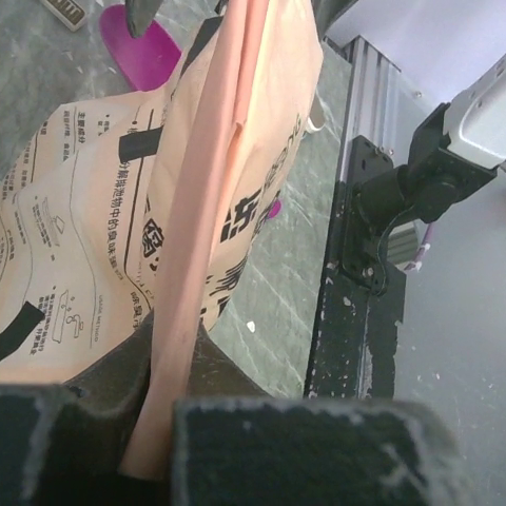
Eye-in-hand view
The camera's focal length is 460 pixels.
To be in line with the pink-beige printed plastic bag at 67,260, the fingertips should slide 4.7 cm left.
Ignoring sideways offset, the pink-beige printed plastic bag at 67,260 is ahead of the fingertips along the approach axis by 3.6 cm.
